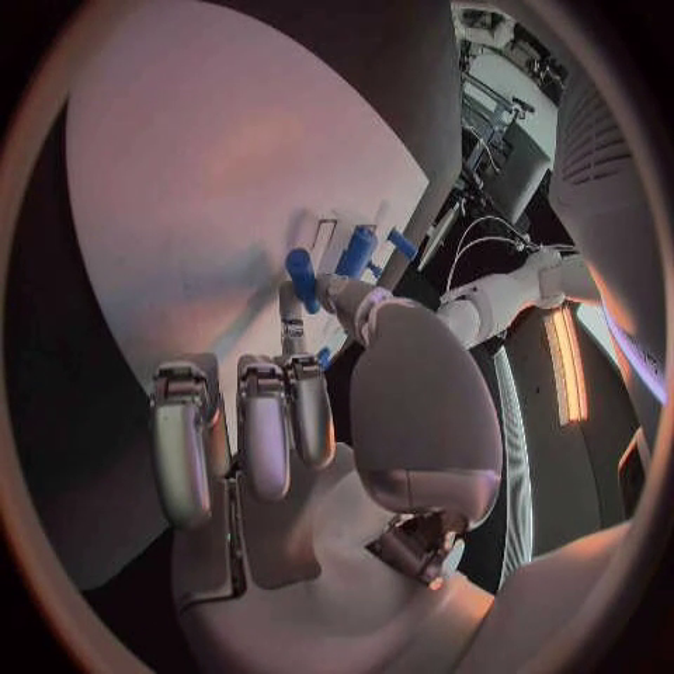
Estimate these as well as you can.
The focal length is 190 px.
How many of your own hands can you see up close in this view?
One.
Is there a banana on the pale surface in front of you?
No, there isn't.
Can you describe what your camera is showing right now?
My metallic robotic hand is reaching over a pale surface and holding a small blue object, with more blue pieces close by and another robotic arm in the background.
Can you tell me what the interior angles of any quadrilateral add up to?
They add up to 360 degrees.
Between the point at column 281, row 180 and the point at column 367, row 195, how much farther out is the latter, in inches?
2.9
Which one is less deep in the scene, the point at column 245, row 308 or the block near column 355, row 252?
point at column 245, row 308
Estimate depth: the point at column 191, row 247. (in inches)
2.6
